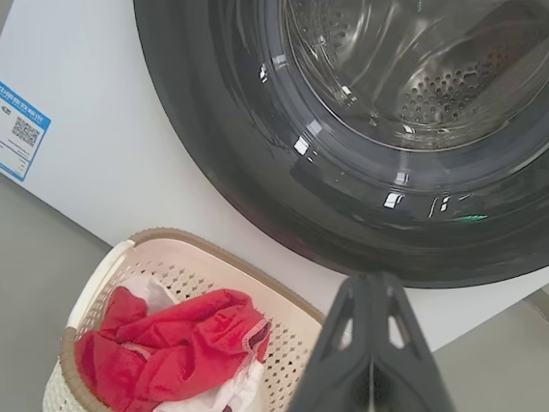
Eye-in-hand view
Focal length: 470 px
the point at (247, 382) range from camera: 48.4 cm.
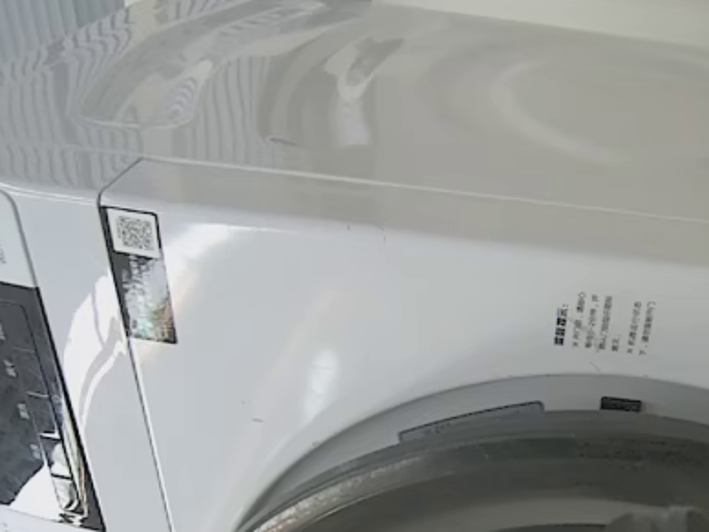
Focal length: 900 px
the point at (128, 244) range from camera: 47.5 cm.
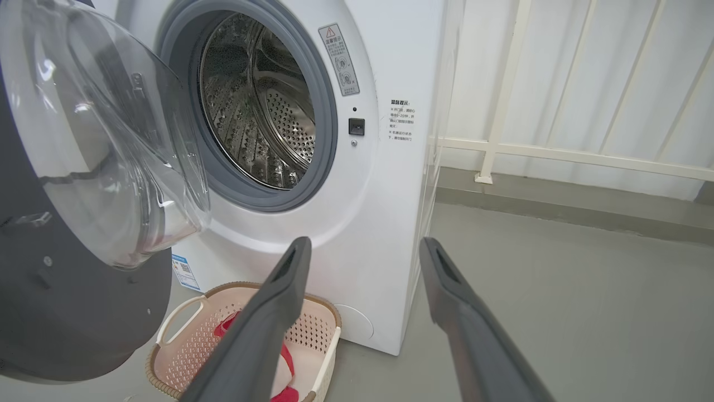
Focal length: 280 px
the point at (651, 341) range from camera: 60.6 cm.
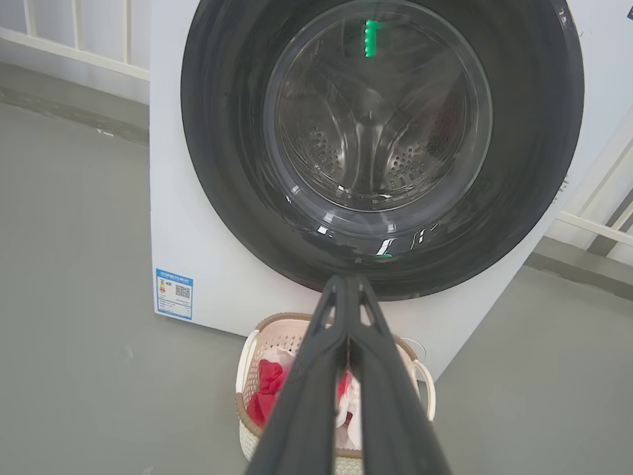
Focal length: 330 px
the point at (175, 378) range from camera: 59.5 cm.
